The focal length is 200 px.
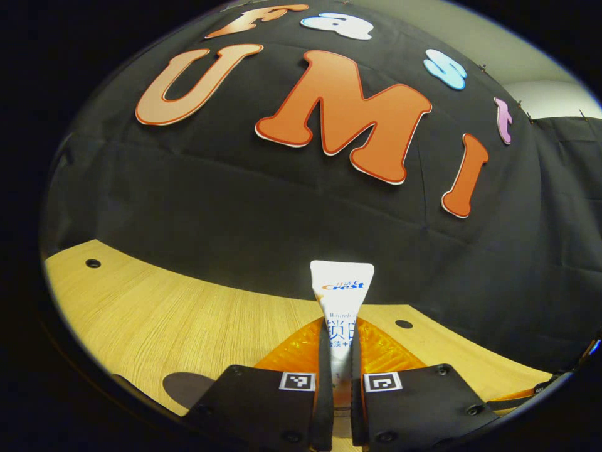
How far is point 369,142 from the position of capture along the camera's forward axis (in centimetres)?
42.3

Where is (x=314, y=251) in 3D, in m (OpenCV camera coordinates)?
(0.033, 0.072, 0.501)

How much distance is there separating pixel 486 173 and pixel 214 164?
2.930ft

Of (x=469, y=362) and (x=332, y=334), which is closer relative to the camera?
(x=332, y=334)

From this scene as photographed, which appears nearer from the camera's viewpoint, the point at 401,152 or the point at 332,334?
the point at 332,334

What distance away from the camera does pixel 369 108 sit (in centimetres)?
39.2

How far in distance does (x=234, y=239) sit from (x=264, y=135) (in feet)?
0.893

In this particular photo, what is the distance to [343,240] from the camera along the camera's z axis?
0.500 m

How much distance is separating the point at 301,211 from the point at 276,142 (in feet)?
0.610

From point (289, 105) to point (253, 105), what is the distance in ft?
0.265

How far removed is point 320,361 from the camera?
7.7 centimetres

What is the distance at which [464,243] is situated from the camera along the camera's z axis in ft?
1.912

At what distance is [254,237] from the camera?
18.26 inches

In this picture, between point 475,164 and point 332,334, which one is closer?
point 332,334

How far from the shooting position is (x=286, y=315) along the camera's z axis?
1.482 ft

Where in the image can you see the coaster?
(186, 388)

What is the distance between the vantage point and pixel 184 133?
1.159 ft

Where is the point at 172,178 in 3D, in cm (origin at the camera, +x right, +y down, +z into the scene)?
(-30.4, -12.2, 38.3)
